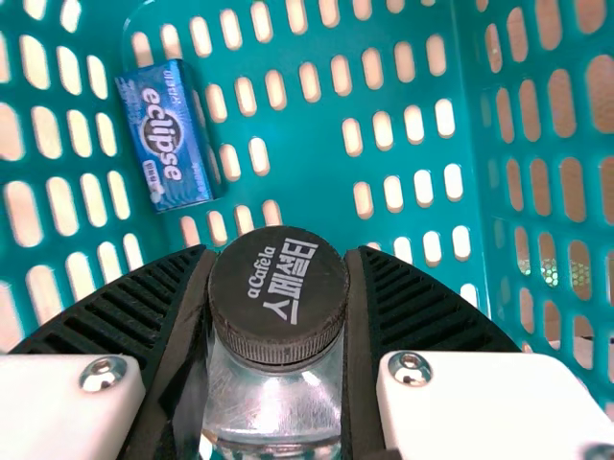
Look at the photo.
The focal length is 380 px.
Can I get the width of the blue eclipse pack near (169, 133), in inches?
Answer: 1.5
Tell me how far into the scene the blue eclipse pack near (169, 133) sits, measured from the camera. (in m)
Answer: 0.200
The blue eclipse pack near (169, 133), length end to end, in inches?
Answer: 3.0
